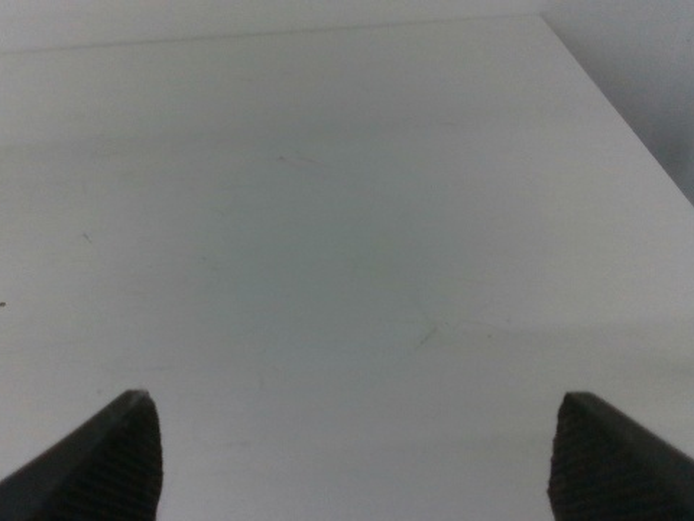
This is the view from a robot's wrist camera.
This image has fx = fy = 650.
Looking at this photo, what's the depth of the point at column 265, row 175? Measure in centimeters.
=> Roughly 42.4 cm.
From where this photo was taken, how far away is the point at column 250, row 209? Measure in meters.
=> Roughly 0.397 m.
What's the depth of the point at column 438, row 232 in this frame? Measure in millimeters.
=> Roughly 372 mm.
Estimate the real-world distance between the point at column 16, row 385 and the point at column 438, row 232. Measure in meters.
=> Roughly 0.229 m.
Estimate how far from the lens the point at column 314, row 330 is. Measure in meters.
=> Roughly 0.317 m.
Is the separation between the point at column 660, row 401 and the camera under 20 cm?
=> No.
